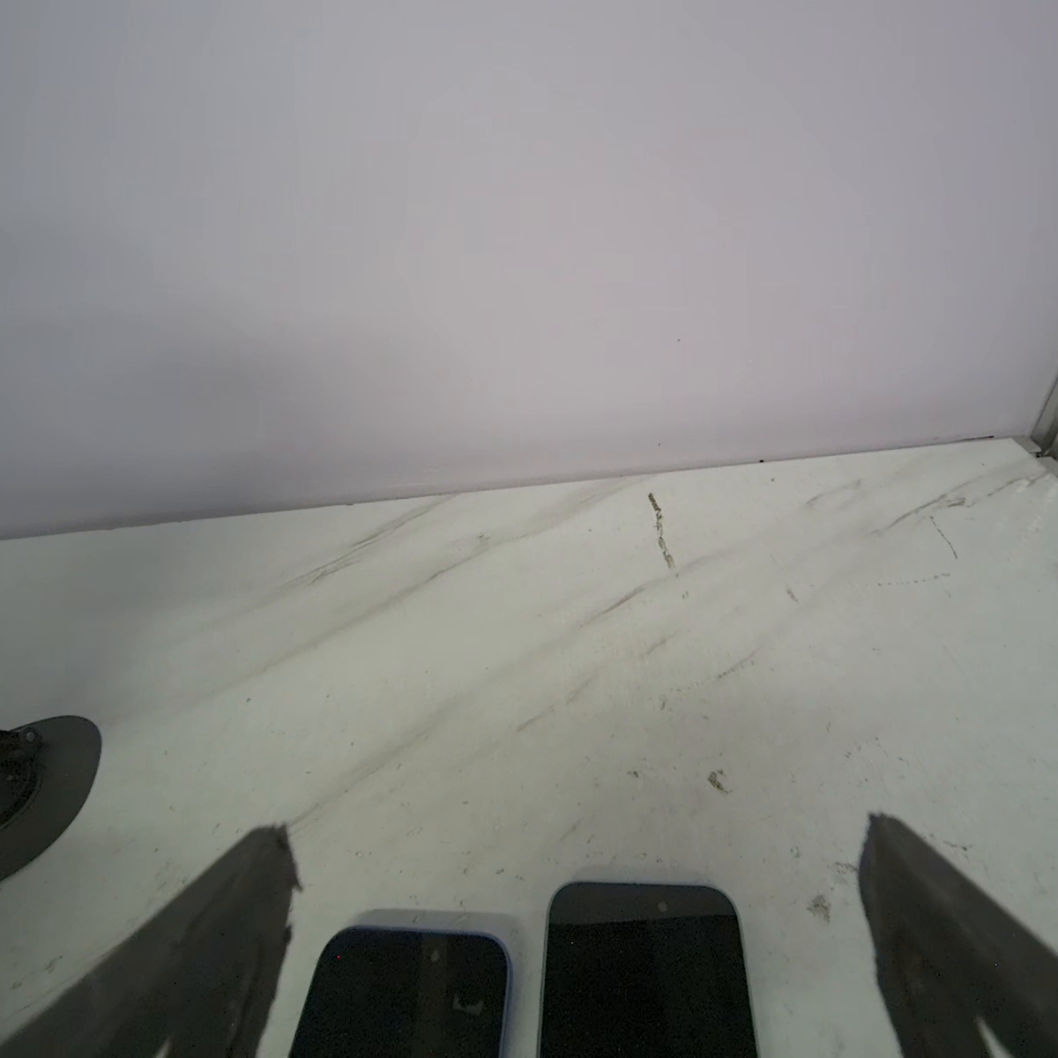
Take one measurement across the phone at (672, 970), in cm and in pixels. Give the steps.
Real span ≈ 6.9 cm
Edges: (545, 970), (744, 970)
Apparent span = 744 − 545 = 199 px
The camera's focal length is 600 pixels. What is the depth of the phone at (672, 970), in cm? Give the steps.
Depth = focal length × real span / apparent span = 600 × 6.9 / 199 = 20.8 cm
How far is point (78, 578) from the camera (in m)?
0.392
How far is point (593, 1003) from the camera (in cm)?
20.0
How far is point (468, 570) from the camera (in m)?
0.374
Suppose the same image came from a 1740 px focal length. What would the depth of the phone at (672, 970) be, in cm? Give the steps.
Depth = focal length × real span / apparent span = 1740 × 6.9 / 199 = 60.3 cm
